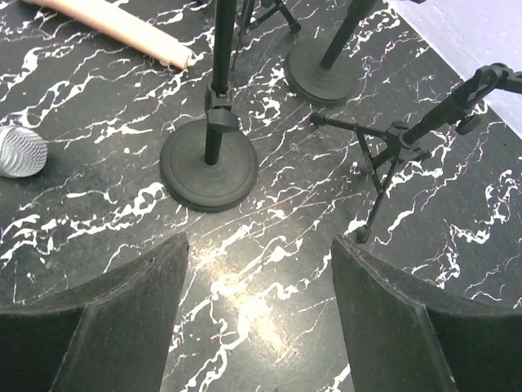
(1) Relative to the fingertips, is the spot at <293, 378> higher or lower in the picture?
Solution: The spot at <293, 378> is lower in the picture.
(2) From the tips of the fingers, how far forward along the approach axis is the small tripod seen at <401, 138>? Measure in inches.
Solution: Around 7.7 in to go.
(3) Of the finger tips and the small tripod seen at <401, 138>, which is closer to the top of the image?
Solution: The small tripod seen at <401, 138> is closer to the top edge than the finger tips.
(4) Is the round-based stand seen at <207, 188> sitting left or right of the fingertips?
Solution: Easy: left.
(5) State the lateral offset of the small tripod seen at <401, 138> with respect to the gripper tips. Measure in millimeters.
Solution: My estimate is 155 mm to the right.
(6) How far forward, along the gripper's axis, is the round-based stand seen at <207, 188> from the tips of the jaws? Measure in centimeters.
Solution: It's 15.8 cm.
